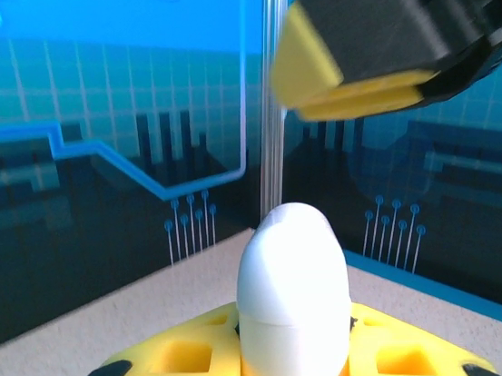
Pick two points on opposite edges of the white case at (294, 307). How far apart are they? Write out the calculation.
Actual span ≈ 2.1 cm
Endpoints: (238, 307), (350, 307)
Span in the image = 350 − 238 = 112 px
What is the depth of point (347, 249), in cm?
79.9
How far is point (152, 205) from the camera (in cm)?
63.6
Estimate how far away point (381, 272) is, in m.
0.71
